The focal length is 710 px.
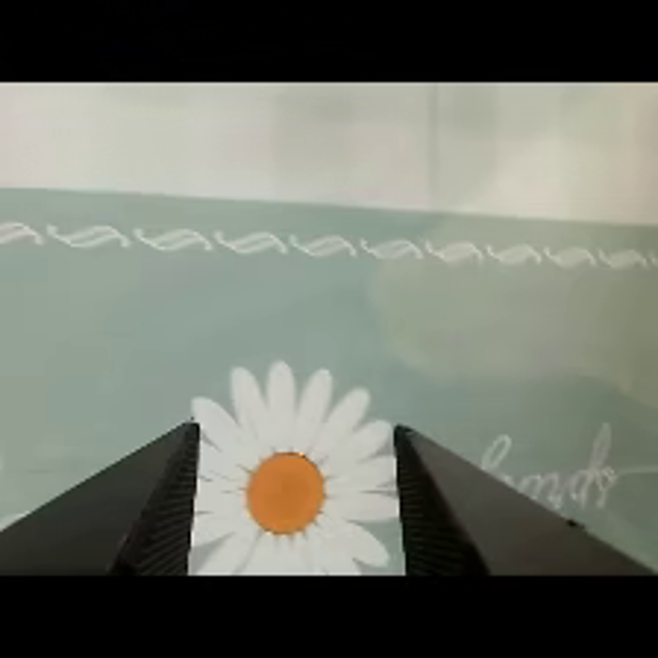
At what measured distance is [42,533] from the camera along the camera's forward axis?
0.08 meters

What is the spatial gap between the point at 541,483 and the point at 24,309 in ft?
0.87

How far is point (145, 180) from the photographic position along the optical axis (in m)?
0.30

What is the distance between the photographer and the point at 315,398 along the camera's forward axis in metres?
0.33

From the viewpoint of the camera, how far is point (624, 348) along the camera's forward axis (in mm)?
383

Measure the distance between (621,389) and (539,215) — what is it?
0.11m

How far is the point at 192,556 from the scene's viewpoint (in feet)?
1.02

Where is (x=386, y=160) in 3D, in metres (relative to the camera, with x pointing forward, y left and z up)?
(0.332, -0.037, 0.085)

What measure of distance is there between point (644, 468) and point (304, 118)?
264mm

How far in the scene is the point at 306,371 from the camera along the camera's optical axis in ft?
1.06

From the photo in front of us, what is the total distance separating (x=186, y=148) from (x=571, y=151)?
20.0 cm

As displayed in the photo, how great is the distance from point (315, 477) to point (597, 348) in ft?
0.56

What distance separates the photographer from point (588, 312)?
0.37 metres

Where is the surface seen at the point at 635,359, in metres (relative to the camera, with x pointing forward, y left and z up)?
(0.386, -0.180, -0.011)

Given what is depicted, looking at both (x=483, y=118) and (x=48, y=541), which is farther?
(x=483, y=118)

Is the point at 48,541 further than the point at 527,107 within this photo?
No

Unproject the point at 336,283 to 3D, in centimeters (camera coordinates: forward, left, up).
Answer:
(32.7, -1.4, 2.6)

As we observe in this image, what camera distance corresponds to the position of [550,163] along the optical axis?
36.2 cm

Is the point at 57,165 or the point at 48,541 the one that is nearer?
the point at 48,541

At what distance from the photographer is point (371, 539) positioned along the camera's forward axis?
13.29 inches

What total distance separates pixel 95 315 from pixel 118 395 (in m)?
0.04
